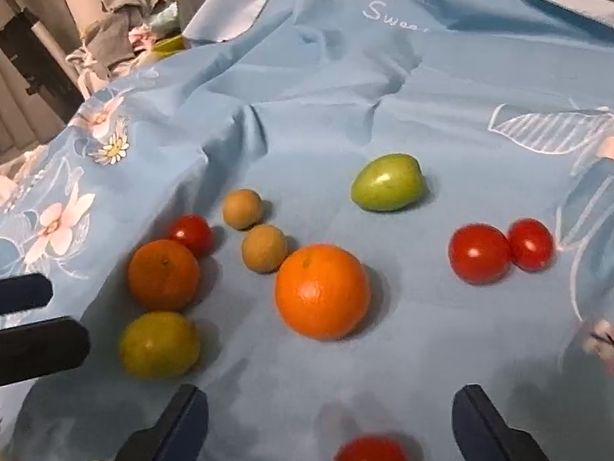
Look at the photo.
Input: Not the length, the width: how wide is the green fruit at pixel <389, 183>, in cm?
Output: 4.4 cm
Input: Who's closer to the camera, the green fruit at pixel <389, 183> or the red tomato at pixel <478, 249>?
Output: the red tomato
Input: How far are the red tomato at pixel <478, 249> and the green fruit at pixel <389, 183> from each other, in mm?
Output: 69 mm
